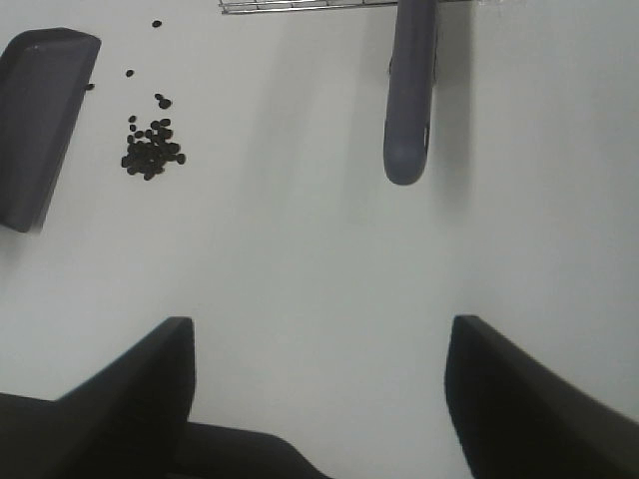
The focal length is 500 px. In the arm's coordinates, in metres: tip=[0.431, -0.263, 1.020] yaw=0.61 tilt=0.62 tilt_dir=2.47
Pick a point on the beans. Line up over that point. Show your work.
Beans: pixel (152, 156)
Going straight down, the gripper lands at: (382, 342)
Error right in the image ≈ -0.219 m
Error up in the image ≈ 0.175 m
Image right, in the arm's axes = (cos(yaw), sin(yaw)) = (cos(0.61), sin(0.61)) = (0.820, 0.573)
Image up, in the arm's axes = (-sin(yaw), cos(yaw)) = (-0.573, 0.820)
Move = error right × image right + error up × image up = -0.219 × (0.820, 0.573) + 0.175 × (-0.573, 0.820) = (-0.280, 0.018) m
Target = tip + move = (0.431, -0.263) + (-0.280, 0.018) = (0.151, -0.245) m
Distance to move = √((-0.280)² + 0.018²) = 0.281 m
Lined up already (within 0.02 m)? 0.281 ≥ 0.02, so no
